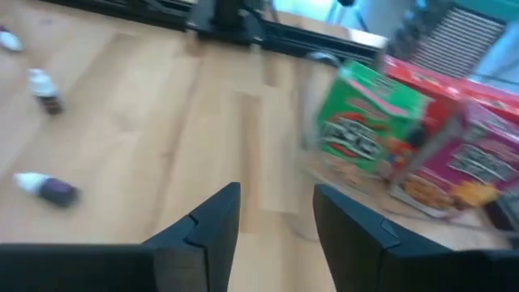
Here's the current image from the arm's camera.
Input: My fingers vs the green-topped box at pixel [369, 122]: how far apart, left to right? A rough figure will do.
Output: Right by 9 cm.
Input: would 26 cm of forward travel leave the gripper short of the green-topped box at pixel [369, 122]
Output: No.
